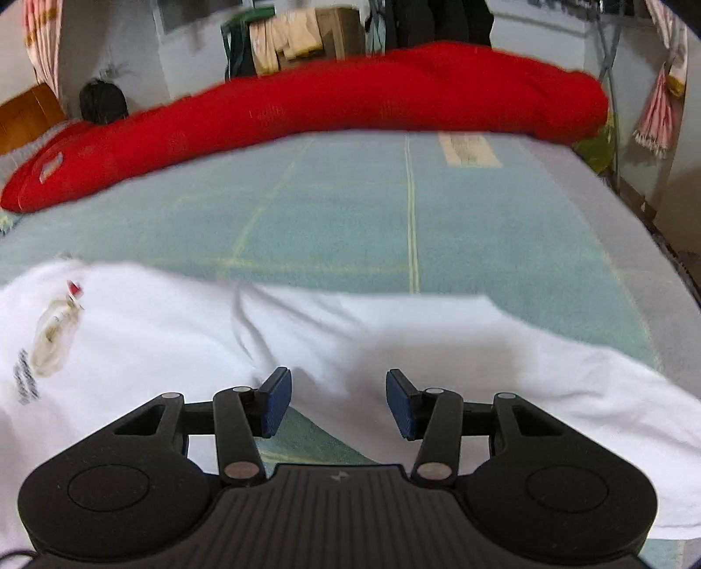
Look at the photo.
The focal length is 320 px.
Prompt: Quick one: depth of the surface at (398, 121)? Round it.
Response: Approximately 48 centimetres.

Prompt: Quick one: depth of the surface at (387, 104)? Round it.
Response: Approximately 46 centimetres.

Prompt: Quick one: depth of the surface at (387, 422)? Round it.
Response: Approximately 16 centimetres.

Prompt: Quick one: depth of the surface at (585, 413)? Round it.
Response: Approximately 14 centimetres.

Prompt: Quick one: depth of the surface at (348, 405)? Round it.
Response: Approximately 17 centimetres.

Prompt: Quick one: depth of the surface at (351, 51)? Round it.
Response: Approximately 137 centimetres.

